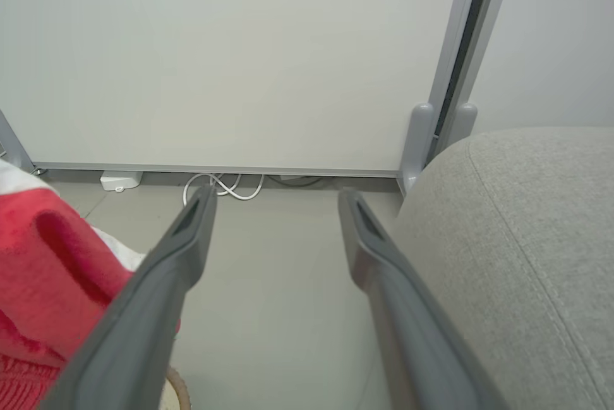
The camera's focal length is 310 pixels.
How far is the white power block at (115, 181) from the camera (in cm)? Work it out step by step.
Physical size ≈ 9.7 cm
Edge pixels: (100, 181), (139, 182)
Apparent size = √((139 - 100)² + (182 - 181)²) = 39 px
Distance from the camera = focal length × physical size / apparent size = 310 × 9.7 / 39 = 77.1 cm
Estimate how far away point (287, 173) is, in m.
0.72
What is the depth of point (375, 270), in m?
0.07
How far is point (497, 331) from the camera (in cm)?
18.6
